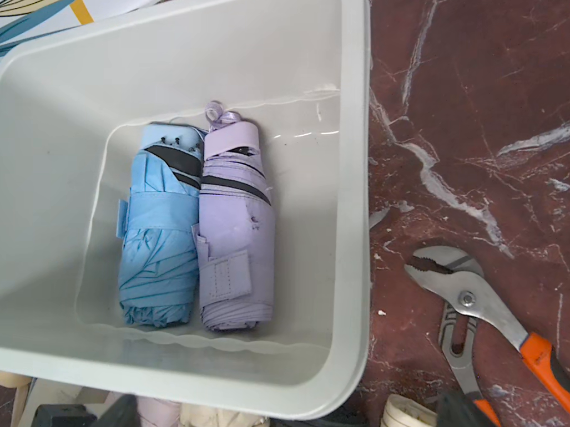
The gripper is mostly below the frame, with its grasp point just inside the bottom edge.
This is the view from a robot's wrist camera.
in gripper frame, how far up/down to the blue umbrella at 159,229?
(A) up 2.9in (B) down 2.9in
(B)
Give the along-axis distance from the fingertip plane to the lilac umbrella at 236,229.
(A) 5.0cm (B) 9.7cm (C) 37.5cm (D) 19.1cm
(D)
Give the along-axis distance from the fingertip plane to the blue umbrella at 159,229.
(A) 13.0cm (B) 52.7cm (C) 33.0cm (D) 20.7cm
(D)
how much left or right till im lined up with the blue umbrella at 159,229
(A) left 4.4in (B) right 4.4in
(A)
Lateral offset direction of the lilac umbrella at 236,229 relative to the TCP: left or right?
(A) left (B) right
(A)
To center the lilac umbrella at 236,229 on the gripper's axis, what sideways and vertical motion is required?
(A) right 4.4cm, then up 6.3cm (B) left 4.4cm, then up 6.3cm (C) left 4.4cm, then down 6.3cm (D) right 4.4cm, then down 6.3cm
(C)
